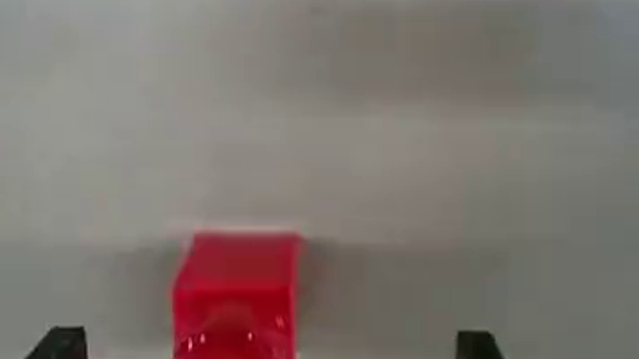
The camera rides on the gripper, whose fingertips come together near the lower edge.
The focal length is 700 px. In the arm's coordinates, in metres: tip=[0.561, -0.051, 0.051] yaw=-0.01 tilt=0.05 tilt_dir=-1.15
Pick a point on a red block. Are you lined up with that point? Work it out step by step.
Red block: at (234, 286)
Where the gripper would land: (275, 338)
Offset right in the image: about -0.011 m
Offset up in the image: about 0.009 m
Image right, in the arm's axes = (cos(yaw), sin(yaw)) = (cos(-0.01), sin(-0.01)) = (1.000, -0.010)
Image up, in the arm's axes = (-sin(yaw), cos(yaw)) = (0.010, 1.000)
Move = offset right * image right + offset up * image up = -0.011 * (1.000, -0.010) + 0.009 * (0.010, 1.000) = (-0.011, 0.009) m
Goal = tip + move = (0.561, -0.051) + (-0.011, 0.009) = (0.550, -0.042) m
Length of the move = sqrt((-0.011)^2 + 0.009^2) = 0.014 m
Lined up (within 0.02 m)? 0.014 < 0.02, so yes
